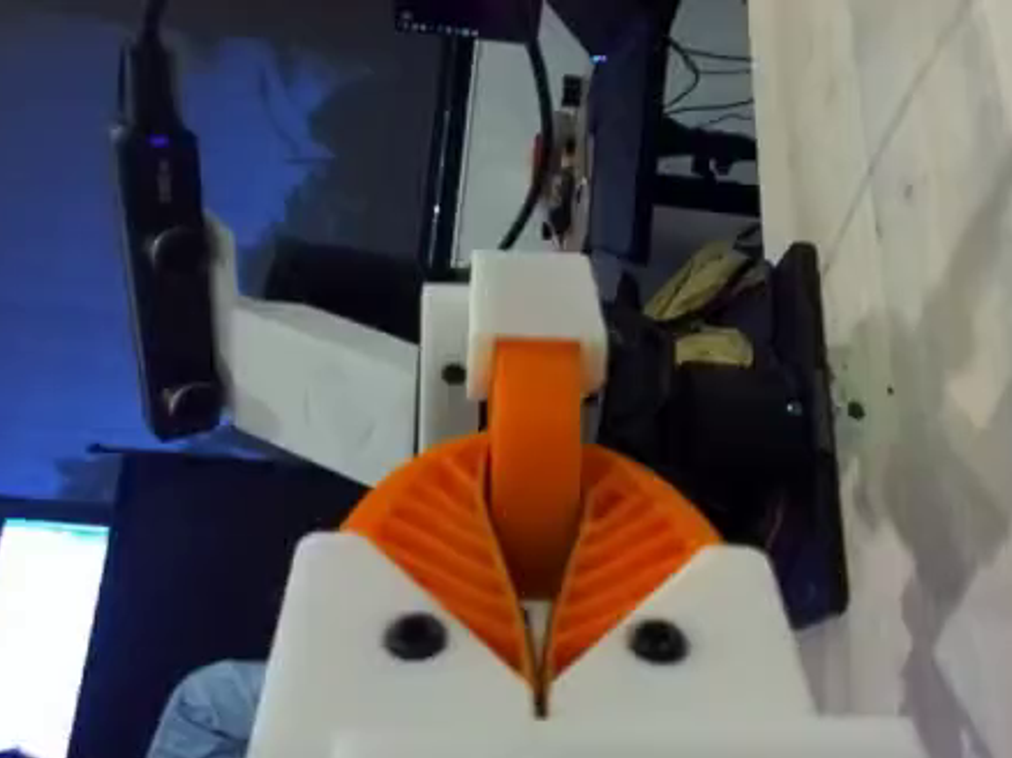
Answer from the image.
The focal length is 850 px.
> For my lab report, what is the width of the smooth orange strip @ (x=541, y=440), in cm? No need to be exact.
Around 2 centimetres.
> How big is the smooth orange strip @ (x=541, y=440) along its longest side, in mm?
Around 55 millimetres.
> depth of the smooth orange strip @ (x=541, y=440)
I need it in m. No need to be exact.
Around 0.18 metres.
